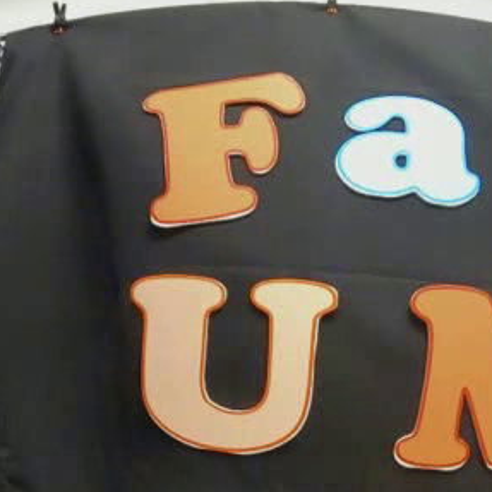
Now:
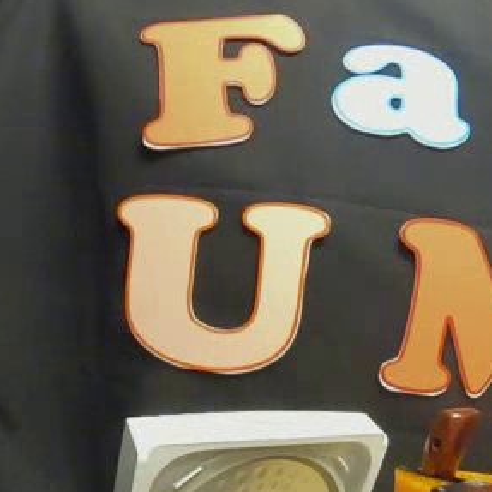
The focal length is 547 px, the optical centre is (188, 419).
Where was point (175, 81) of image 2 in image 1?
[179, 153]
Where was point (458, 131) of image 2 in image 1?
[467, 185]
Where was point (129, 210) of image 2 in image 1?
[141, 291]
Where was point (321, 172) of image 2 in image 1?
[328, 242]
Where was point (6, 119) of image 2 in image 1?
[21, 199]
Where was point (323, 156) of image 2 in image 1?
[329, 225]
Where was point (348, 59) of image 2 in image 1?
[350, 116]
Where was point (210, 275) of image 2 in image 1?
[221, 356]
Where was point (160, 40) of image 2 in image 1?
[162, 109]
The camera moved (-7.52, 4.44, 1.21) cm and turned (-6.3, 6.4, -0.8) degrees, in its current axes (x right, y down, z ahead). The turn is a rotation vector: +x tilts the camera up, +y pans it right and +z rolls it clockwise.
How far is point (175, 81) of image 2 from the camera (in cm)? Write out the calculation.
Match in image 1: (179, 153)
Lens distortion: too large to triangulate
Depth ~ 76.0 cm
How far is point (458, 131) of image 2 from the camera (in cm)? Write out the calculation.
Match in image 1: (467, 185)
Lens distortion: too large to triangulate
Depth ~ 71.0 cm
